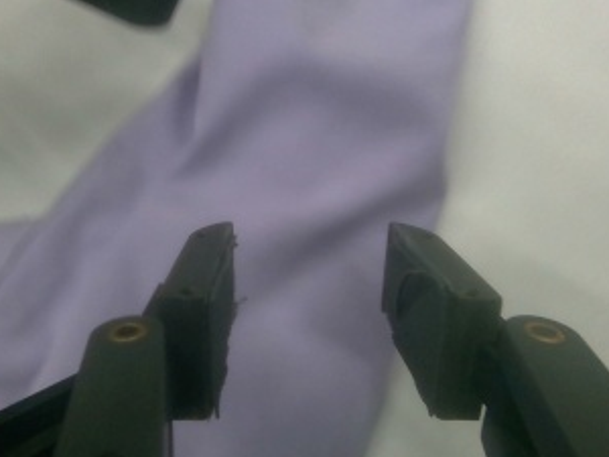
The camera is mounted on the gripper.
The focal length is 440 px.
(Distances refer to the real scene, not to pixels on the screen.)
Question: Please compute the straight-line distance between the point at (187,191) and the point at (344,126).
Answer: 2.7 in

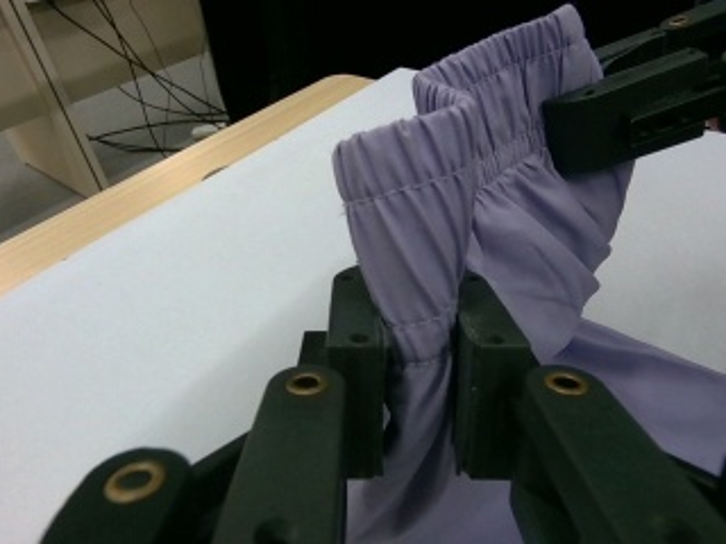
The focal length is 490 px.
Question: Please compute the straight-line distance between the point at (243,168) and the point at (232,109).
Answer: 46.0 in

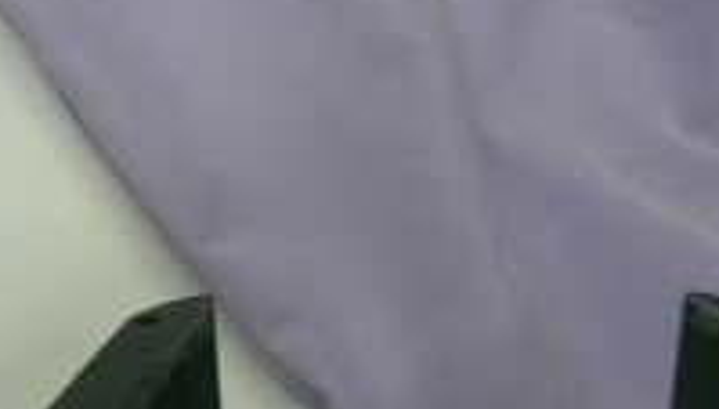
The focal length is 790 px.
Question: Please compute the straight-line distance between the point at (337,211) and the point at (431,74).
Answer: 2.0 in

